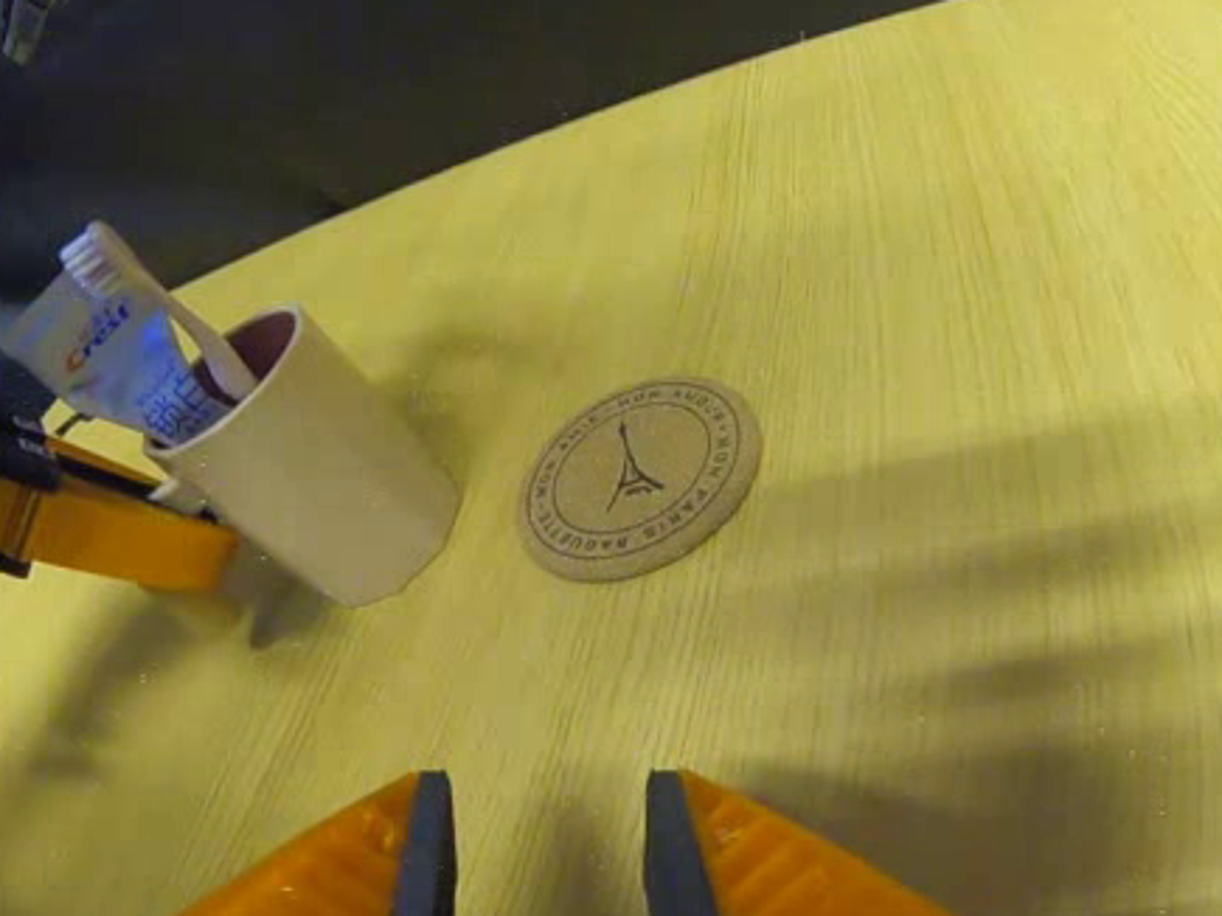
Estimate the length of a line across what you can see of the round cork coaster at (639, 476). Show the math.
Physical span ≈ 8.9 cm
Edge pixels: (526, 536), (755, 422)
Span in the image = √((755 - 526)² + (536 - 422)²) = 256 px
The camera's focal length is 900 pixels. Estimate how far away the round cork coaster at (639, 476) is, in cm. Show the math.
Depth = focal length · physical span / span in the image = 900 · 8.9 / 256 = 31.3 cm
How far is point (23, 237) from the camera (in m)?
0.71
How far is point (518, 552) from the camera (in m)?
0.30
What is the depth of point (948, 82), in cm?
37.2
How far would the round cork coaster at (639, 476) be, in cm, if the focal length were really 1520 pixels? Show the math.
Depth = focal length · physical span / span in the image = 1520 · 8.9 / 256 = 52.8 cm
